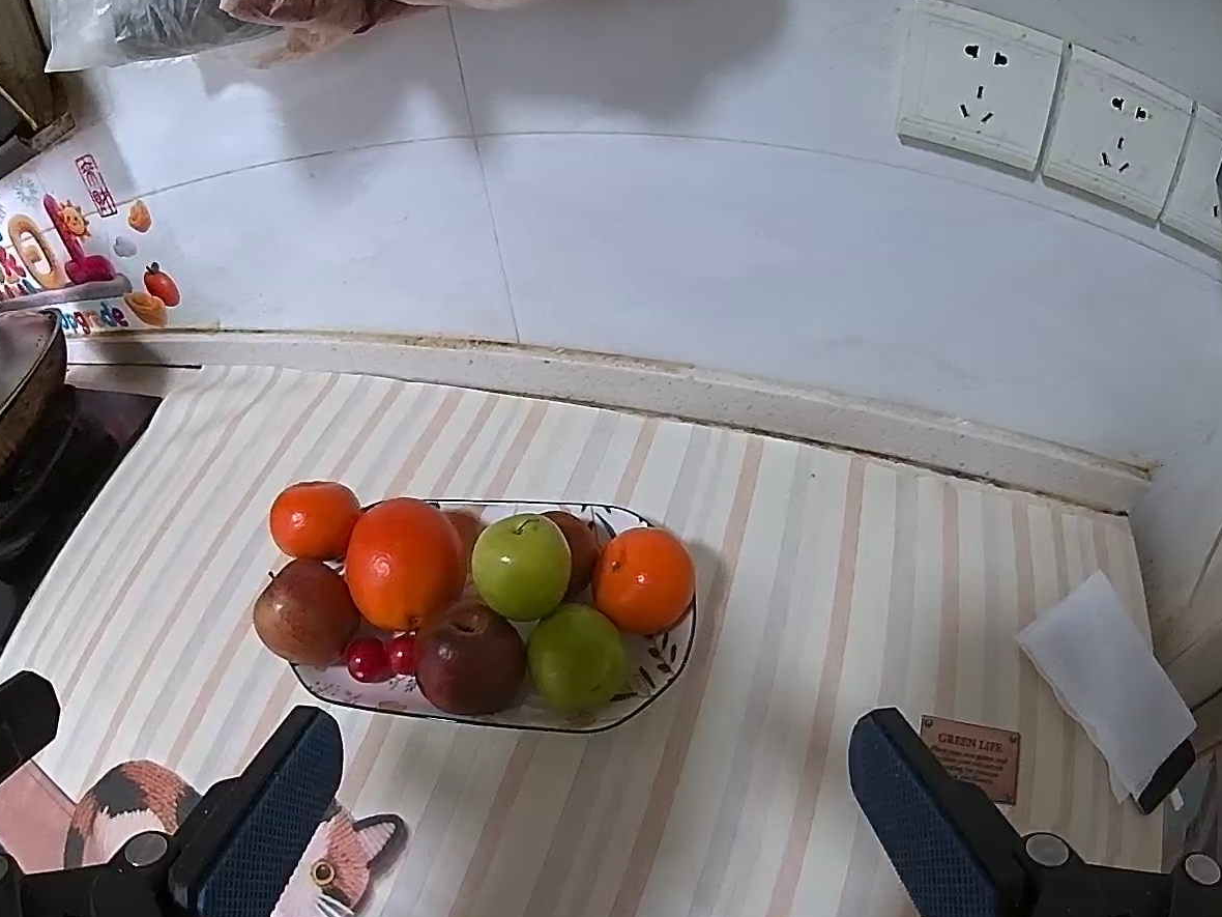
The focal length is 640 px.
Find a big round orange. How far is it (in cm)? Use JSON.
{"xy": [404, 570], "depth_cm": 36.3}
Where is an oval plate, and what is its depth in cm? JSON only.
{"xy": [658, 659], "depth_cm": 37.3}
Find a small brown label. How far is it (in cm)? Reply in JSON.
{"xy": [973, 752], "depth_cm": 33.0}
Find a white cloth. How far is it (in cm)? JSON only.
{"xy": [1089, 650], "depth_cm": 33.7}
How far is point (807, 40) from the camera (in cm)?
25.4
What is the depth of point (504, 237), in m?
0.430
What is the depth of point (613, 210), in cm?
38.8
